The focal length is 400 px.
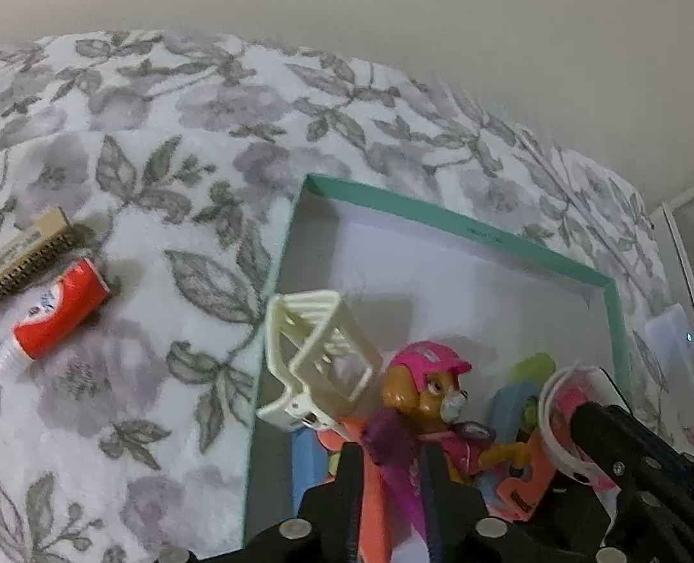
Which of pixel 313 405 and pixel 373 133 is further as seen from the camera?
pixel 373 133

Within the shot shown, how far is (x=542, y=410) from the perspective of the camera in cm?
16.9

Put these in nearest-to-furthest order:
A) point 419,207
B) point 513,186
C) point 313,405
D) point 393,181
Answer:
point 313,405 < point 419,207 < point 393,181 < point 513,186

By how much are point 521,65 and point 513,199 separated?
158mm

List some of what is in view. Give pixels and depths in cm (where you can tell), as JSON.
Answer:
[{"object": "pink cap", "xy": [424, 356], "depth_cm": 16.5}, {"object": "harmonica", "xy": [14, 269]}, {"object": "cream hair clip", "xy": [319, 355], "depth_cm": 13.9}, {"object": "floral bedspread", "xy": [69, 426], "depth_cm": 14.1}, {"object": "red-and-white tube", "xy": [53, 323], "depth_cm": 14.4}]

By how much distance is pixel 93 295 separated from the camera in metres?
0.157

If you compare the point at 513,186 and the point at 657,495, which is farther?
the point at 513,186

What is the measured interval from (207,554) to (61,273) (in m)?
0.158

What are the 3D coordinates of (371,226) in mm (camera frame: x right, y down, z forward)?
(14, -32, 229)

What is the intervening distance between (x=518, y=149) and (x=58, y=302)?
36.1 centimetres

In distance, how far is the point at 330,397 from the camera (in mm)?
143

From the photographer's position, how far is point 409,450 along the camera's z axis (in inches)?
5.83

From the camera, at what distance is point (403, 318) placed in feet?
0.686

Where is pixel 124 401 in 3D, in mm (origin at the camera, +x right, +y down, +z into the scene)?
(-103, 49, 154)

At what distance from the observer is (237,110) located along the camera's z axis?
0.820ft

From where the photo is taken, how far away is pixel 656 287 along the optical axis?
0.320m

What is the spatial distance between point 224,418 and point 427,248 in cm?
14.8

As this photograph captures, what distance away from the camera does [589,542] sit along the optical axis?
0.492 feet
